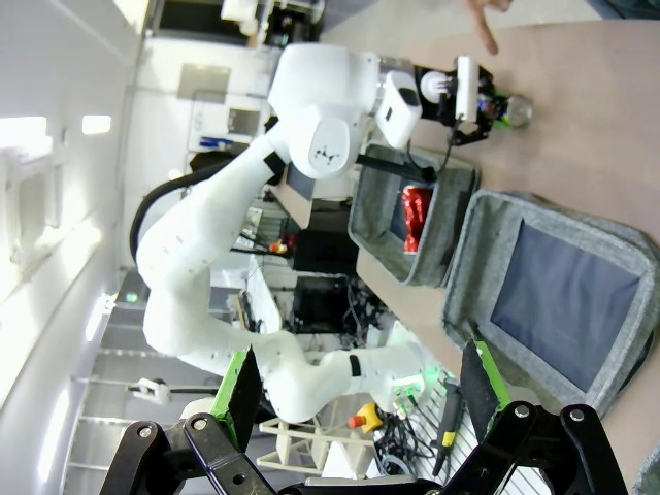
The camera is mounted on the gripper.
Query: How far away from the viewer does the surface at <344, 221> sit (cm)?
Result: 205.6cm
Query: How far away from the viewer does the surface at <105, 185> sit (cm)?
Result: 419.6cm
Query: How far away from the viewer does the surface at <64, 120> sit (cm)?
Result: 274.0cm
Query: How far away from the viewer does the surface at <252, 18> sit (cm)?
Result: 435.2cm
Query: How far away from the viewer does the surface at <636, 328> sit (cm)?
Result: 26.0cm
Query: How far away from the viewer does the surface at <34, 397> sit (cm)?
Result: 214.7cm
